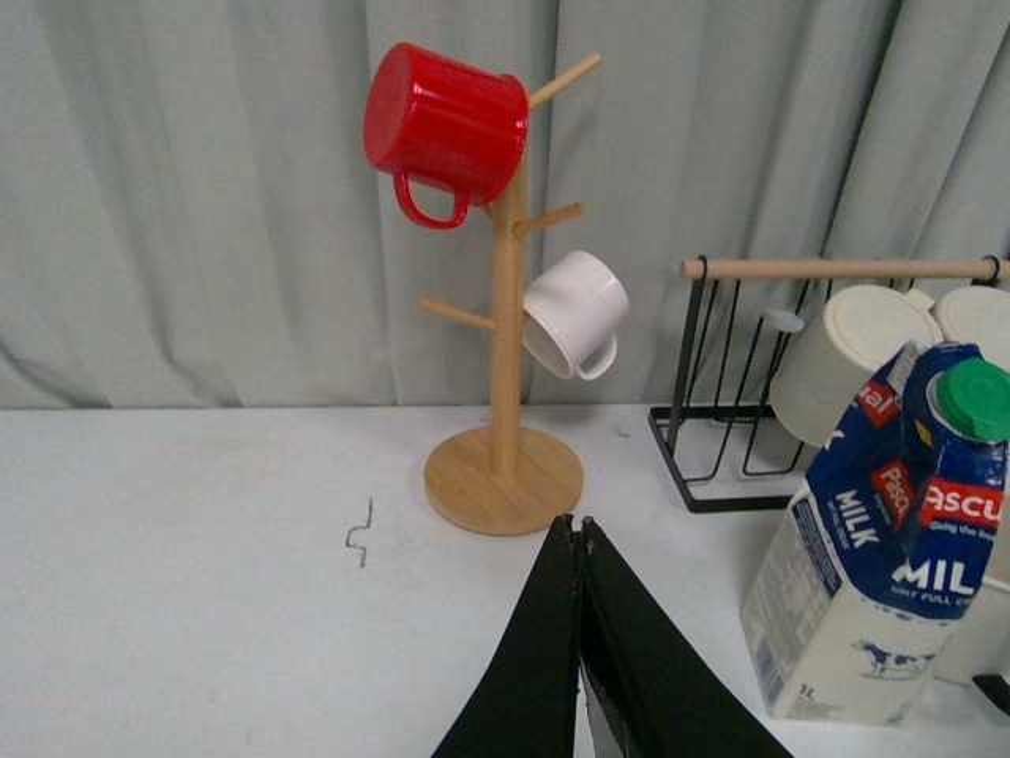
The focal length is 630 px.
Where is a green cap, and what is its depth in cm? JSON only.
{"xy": [972, 390], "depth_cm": 24.3}
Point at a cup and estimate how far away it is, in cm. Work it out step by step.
Location: (447, 125)
Endpoints: (415, 221), (463, 66)
Size in the image = √((463 - 415)² + (221 - 66)²) = 162 px
Real size ≈ 8.3 cm
Distance = focal length · real size / size in the image = 630 · 8.3 / 162 = 32.3 cm
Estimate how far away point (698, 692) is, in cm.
6.5
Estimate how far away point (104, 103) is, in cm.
41.9
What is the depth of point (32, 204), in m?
0.451
